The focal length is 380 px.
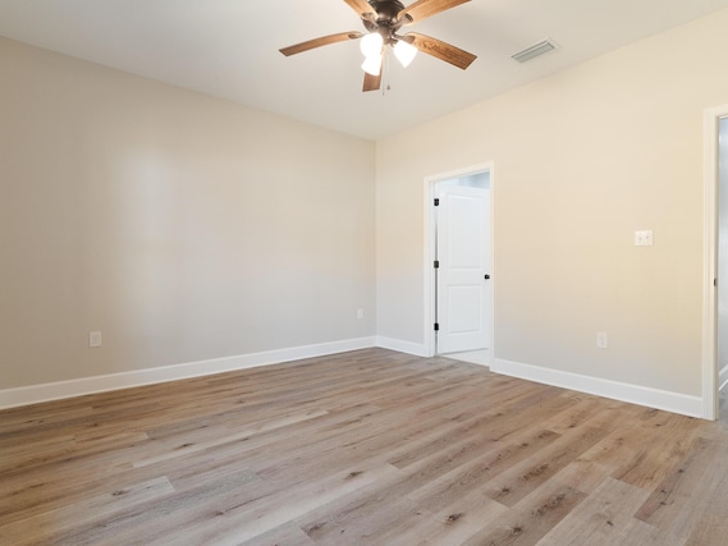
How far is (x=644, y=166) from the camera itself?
9.15 feet

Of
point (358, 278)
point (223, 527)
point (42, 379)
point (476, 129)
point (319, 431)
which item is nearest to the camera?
point (223, 527)

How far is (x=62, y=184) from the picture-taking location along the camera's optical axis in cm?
305

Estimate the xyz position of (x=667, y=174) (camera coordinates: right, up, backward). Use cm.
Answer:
(215, 70, -268)

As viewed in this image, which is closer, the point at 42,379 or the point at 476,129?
the point at 42,379

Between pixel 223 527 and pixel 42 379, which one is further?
pixel 42 379

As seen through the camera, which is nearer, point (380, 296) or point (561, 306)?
point (561, 306)

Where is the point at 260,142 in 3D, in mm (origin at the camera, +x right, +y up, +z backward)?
(-1100, 1389, -4092)

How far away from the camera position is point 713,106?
2488mm

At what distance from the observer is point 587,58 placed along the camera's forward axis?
3.03m

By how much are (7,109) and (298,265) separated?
8.76 feet

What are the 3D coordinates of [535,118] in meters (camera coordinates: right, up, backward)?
(1.55, 1.40, -3.43)

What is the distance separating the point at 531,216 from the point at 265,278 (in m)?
2.74

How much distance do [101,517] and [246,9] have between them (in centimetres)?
285

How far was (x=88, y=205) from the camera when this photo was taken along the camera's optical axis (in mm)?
3151

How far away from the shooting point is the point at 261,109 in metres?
4.06

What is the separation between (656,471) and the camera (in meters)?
1.89

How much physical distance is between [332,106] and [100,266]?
2.60 meters

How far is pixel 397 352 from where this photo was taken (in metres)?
4.74

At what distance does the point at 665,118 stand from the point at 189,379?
4387 mm

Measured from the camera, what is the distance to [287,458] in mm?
2073

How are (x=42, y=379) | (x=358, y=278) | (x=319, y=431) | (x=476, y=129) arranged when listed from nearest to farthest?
(x=319, y=431) < (x=42, y=379) < (x=476, y=129) < (x=358, y=278)

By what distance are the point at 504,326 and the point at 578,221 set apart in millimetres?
1163
